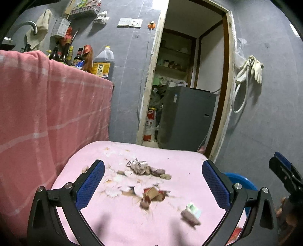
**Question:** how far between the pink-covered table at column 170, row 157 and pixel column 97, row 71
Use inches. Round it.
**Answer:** 25 in

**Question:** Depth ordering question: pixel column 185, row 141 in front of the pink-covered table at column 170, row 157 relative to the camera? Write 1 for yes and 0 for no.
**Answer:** 0

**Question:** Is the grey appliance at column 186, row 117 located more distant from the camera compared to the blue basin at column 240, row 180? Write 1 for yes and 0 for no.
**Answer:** 1

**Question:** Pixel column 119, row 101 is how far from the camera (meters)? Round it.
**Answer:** 0.75 m

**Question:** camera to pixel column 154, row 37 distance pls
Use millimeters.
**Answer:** 651 mm

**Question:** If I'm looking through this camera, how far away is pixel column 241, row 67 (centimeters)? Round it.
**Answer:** 66 cm

